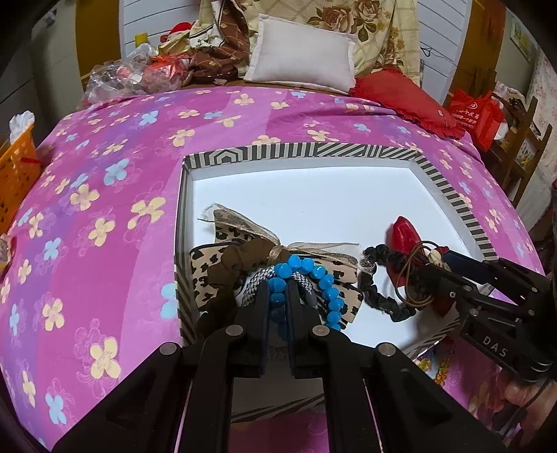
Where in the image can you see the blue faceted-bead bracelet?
(324, 279)

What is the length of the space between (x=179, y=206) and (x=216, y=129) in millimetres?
176

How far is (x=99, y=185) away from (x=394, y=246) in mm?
348

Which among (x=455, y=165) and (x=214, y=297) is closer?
(x=214, y=297)

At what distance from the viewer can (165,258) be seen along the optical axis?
16.4 cm

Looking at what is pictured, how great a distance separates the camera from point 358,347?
0.069 metres

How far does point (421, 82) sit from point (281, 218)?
118.6 cm

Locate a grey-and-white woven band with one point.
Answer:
[259,279]

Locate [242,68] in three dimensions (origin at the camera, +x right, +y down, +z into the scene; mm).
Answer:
(-130, -588, 588)

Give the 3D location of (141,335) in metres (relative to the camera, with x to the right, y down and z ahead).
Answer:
(-0.104, 0.076, 0.124)

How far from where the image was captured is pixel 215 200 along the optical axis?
8.08 inches

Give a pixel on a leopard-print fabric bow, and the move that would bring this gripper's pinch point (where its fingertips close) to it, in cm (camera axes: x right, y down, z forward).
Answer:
[209, 268], offset (-4.4, -1.3, -0.1)

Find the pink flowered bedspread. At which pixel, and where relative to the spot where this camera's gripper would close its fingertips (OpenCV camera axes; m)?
(104, 174), offset (-0.225, -0.112, 0.071)

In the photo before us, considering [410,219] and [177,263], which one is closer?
[177,263]

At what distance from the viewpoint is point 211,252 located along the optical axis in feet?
0.499

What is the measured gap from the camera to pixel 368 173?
259 millimetres

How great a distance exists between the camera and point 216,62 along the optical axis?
1.723 ft

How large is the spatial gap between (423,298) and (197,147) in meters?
0.305

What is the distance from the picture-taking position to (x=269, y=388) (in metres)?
0.115

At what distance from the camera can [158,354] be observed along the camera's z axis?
0.060 m

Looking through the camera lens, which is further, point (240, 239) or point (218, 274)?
point (240, 239)
